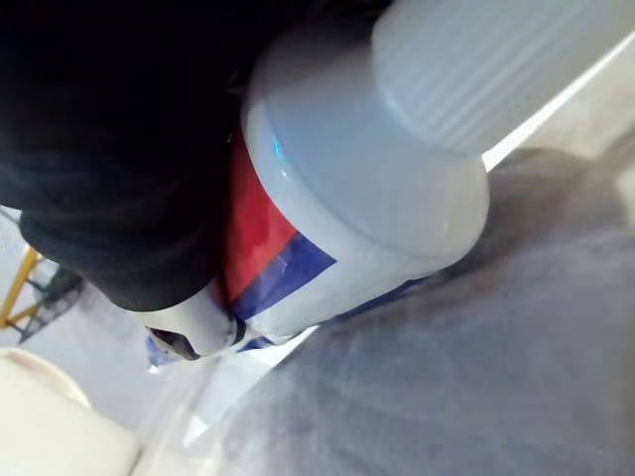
[INFO] the toothpaste tube located at <337, 198> depth from viewpoint (cm): 6.0
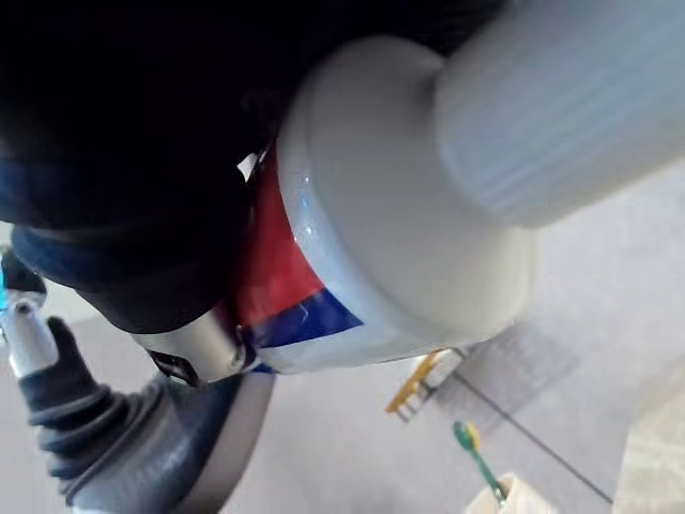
[INFO] the spot at pixel <670, 243> depth from viewpoint (cm): 41.6
